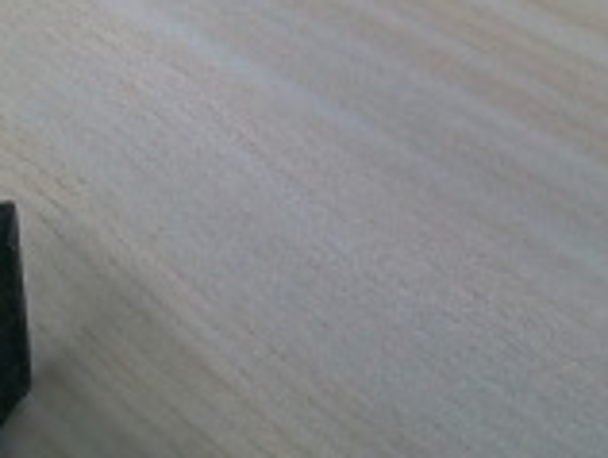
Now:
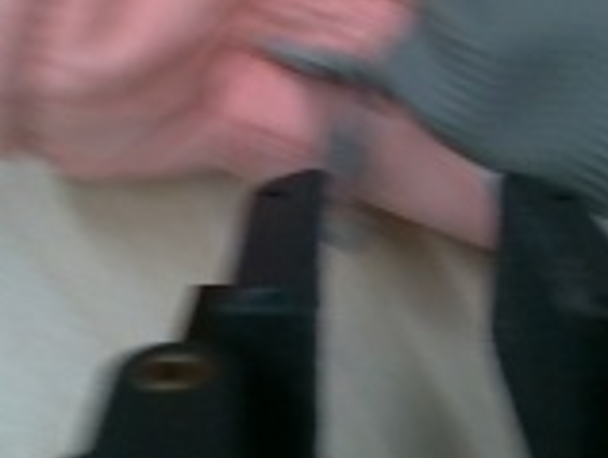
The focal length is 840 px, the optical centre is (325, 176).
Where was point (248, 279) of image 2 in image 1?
on the gripper
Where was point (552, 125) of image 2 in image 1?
out of view
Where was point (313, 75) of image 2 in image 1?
out of view
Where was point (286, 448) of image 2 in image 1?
on the gripper
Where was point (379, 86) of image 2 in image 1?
out of view
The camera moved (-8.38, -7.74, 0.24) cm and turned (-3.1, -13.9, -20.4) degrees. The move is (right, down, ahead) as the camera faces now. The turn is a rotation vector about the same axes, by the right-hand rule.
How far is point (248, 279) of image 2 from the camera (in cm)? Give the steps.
Same point in image 1: it moves with the camera, so can't triangulate
Depth by eye ≈ 7.4 cm
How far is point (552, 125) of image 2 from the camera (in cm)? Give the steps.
Same point in image 1: out of view, so can't triangulate
Depth by eye ≈ 9.6 cm
